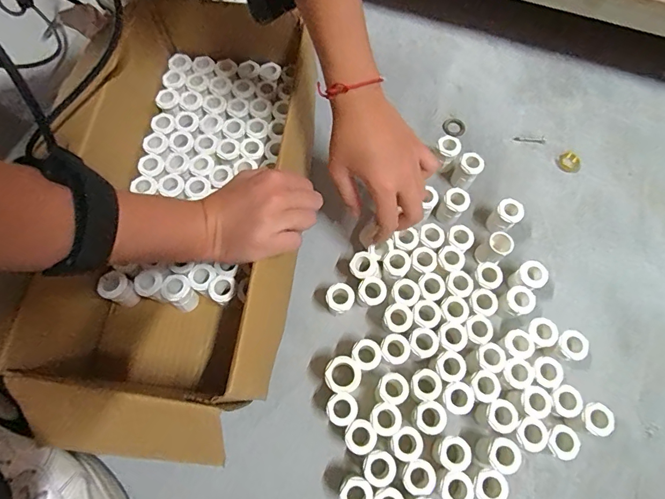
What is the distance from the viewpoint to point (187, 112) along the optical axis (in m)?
0.45

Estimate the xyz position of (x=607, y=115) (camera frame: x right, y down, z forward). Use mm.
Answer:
(330, -162, 489)

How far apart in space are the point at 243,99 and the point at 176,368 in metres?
0.29

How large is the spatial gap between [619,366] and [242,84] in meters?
0.49

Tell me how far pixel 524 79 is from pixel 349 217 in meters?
0.30

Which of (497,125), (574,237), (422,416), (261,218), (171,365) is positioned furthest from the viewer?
(497,125)

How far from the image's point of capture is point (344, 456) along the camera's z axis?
365mm

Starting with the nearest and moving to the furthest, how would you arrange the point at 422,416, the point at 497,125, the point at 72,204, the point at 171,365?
the point at 72,204
the point at 422,416
the point at 171,365
the point at 497,125

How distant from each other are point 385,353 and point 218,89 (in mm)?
340

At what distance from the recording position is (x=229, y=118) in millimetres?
453

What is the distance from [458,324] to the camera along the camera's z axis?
371mm

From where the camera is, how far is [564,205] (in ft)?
1.50

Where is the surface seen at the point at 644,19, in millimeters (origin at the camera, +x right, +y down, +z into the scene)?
(344, -253, 447)

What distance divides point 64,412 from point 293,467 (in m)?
0.19

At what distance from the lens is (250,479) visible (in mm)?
362

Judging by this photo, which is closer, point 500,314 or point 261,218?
point 261,218

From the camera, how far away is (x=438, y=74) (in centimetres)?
52.7

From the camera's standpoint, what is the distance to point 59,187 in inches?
8.68

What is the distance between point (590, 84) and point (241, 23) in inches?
17.07

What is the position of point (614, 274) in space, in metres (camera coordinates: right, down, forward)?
(0.295, 0.026, 0.425)

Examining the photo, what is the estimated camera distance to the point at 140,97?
527 mm

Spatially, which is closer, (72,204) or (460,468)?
(72,204)

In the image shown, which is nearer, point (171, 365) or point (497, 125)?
point (171, 365)
